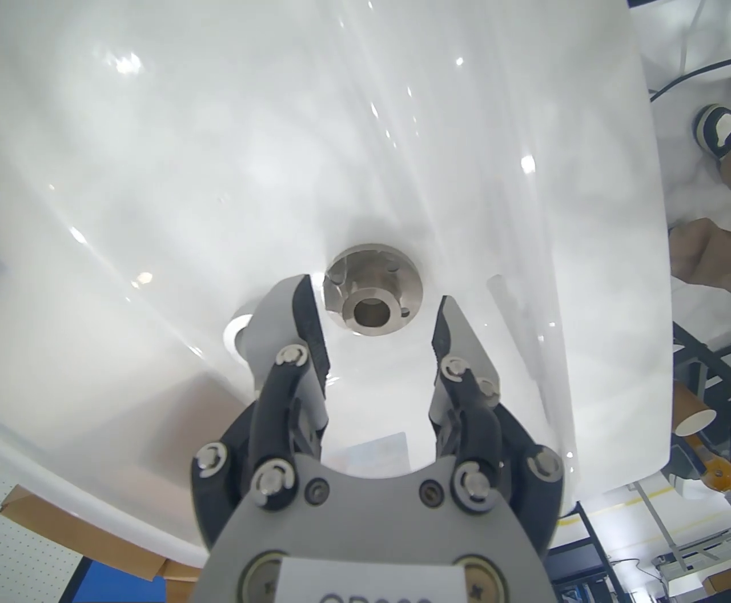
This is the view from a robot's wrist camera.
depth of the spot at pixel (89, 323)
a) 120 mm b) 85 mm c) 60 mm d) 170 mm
d)
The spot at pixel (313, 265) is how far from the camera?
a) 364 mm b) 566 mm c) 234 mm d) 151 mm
d)
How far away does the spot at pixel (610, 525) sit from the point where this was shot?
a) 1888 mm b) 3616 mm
a)
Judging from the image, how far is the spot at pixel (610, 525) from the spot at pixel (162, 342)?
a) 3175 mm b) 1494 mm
a)
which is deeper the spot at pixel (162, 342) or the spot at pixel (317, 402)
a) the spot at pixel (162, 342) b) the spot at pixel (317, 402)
a)
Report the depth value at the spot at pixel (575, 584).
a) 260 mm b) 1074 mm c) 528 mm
b)
